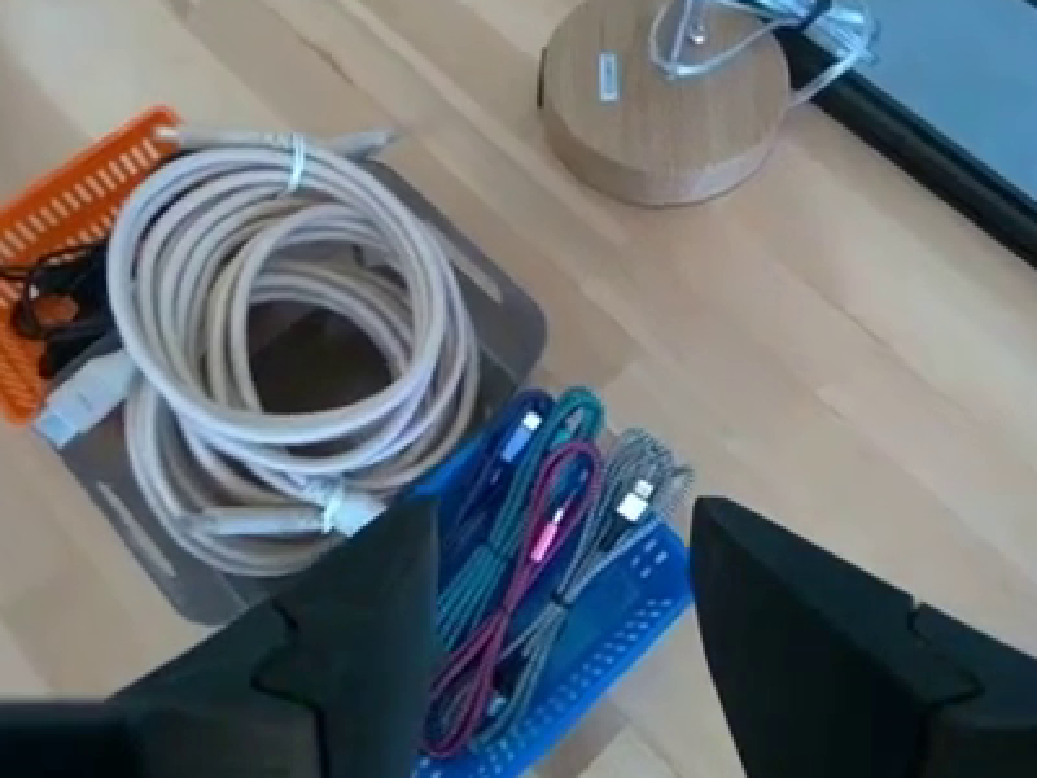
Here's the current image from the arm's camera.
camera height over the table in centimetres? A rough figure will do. 42 cm.
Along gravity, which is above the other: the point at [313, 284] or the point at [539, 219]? The point at [313, 284].
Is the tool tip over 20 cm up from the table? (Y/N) Y.
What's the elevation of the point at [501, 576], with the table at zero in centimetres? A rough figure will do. 5 cm.
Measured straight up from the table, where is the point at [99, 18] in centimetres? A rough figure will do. 0 cm.
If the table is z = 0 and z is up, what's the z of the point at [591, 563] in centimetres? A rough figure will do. 6 cm.
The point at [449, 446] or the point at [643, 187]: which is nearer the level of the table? The point at [643, 187].
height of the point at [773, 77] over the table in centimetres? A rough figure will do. 3 cm.
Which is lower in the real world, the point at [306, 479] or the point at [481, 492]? The point at [481, 492].
